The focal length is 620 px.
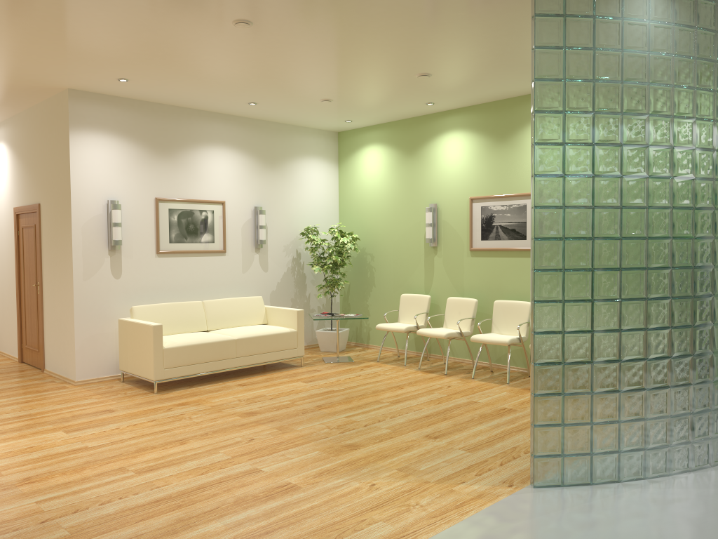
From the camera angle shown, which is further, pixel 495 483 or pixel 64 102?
pixel 64 102

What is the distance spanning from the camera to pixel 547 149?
3927 mm

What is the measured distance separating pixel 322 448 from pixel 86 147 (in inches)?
181

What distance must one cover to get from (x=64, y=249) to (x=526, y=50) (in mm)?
5482

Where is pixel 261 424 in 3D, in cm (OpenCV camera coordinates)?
(-86, 136, 549)

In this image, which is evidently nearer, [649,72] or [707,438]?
[649,72]

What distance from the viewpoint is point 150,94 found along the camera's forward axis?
7274 mm

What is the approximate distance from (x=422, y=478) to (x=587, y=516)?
1077 mm

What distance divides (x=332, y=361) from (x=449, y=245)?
2218mm

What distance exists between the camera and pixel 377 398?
635 centimetres

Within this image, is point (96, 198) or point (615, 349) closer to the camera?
point (615, 349)

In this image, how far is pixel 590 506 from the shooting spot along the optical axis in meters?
3.72

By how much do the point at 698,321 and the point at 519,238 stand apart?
11.2ft

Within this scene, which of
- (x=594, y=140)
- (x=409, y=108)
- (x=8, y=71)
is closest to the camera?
(x=594, y=140)

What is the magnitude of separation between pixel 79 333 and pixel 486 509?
5.27 m

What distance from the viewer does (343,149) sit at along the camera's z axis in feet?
32.0

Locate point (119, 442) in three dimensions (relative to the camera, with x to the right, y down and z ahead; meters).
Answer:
(-1.93, 1.39, 5.01)

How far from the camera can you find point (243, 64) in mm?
6098

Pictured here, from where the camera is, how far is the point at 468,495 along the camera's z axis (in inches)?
154

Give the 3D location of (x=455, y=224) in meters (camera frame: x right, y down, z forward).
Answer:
(1.28, -0.60, 8.26)

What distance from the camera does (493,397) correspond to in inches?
250

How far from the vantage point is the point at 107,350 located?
7335 millimetres

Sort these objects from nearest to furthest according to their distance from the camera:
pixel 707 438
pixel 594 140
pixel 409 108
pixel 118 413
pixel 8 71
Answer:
pixel 594 140 < pixel 707 438 < pixel 118 413 < pixel 8 71 < pixel 409 108
